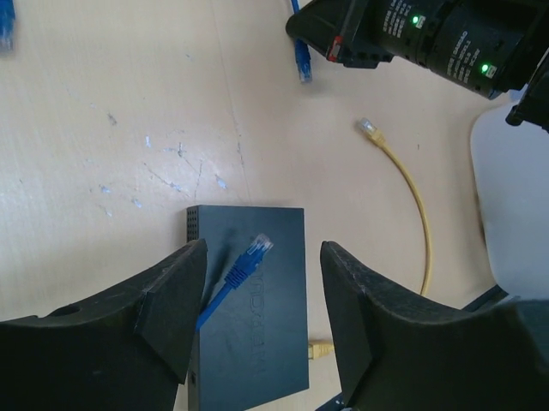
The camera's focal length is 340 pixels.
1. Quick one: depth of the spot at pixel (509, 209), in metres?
It's roughly 0.480 metres from the lens.
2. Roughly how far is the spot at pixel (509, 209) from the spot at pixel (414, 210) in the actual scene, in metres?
I get 0.166 metres.
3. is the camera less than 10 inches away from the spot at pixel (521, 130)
no
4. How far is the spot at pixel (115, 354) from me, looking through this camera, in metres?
That's 0.066 metres.
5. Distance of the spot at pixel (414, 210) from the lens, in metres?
Roughly 0.431 metres from the viewpoint.
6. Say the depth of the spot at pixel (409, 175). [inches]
Its depth is about 16.8 inches.
